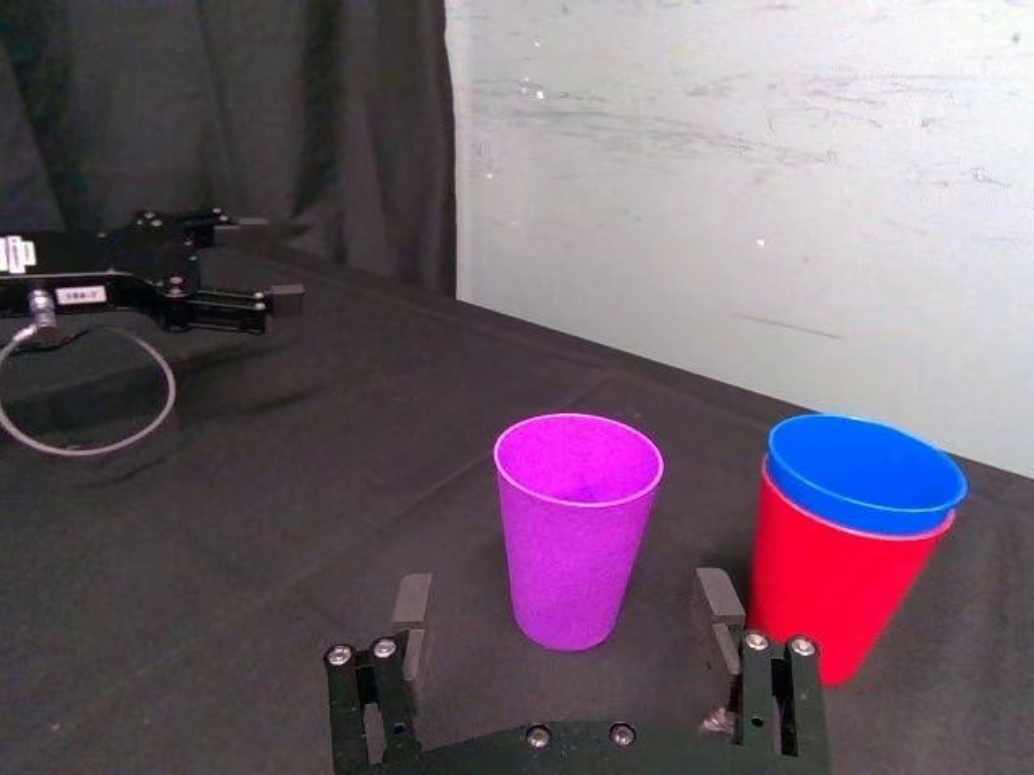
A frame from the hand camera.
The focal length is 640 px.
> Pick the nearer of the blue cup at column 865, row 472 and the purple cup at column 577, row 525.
the purple cup
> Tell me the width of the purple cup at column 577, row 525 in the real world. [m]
0.054 m
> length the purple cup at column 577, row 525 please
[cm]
9.5 cm
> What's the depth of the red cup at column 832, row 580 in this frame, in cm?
21.7 cm
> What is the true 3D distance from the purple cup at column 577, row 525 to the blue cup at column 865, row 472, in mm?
126 mm
